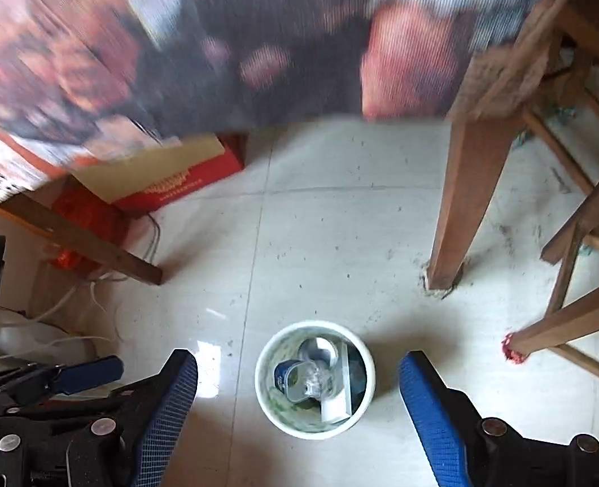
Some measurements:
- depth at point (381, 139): 32.3 in
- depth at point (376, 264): 28.0 in
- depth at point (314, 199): 31.8 in
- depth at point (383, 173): 30.9 in
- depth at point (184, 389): 3.9 in
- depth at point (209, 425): 26.5 in
